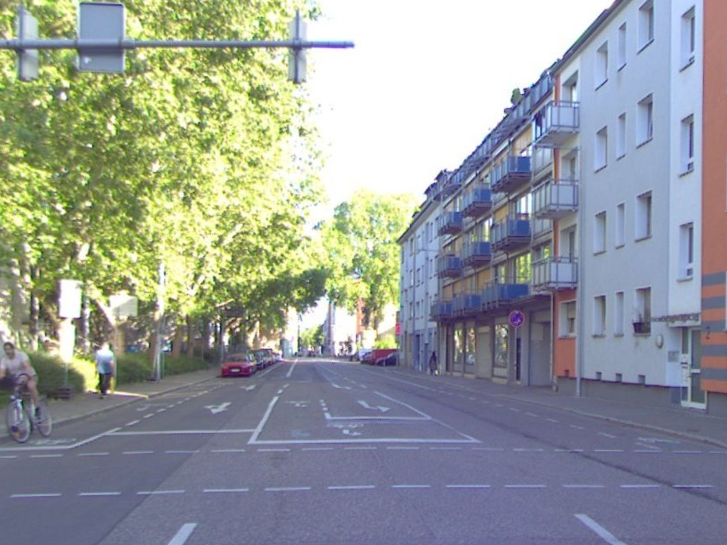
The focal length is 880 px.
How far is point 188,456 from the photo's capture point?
12.9 meters

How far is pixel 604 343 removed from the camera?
28733mm

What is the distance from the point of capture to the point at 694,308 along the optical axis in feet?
73.2

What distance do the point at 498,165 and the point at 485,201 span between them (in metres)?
5.75

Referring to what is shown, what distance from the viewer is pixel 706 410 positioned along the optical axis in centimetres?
2133

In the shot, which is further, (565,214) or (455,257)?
(455,257)

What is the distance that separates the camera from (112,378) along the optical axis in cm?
3468

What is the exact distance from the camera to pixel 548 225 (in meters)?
36.8

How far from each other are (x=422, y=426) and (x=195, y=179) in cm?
2206

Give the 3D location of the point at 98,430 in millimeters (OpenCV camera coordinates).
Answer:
(-5295, 3069, 17968)

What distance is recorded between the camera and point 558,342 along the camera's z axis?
3400 cm

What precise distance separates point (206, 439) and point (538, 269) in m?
20.2

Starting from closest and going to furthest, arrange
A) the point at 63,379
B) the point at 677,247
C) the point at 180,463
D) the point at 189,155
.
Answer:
the point at 180,463, the point at 677,247, the point at 63,379, the point at 189,155

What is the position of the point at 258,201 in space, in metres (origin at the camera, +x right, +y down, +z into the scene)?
(-5.52, -3.62, 48.28)

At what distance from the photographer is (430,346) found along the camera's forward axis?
225 feet

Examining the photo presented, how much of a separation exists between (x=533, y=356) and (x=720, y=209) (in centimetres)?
1963

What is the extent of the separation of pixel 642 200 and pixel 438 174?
1720 inches

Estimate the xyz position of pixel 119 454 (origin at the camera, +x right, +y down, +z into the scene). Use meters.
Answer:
(-3.64, 2.64, 13.42)

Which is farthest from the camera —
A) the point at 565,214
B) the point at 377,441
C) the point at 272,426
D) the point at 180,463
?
the point at 565,214

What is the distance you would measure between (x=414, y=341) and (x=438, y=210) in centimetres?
1585

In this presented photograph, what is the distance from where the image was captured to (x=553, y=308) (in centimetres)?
3415

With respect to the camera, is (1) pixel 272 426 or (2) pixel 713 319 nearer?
(1) pixel 272 426

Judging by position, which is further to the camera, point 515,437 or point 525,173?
point 525,173
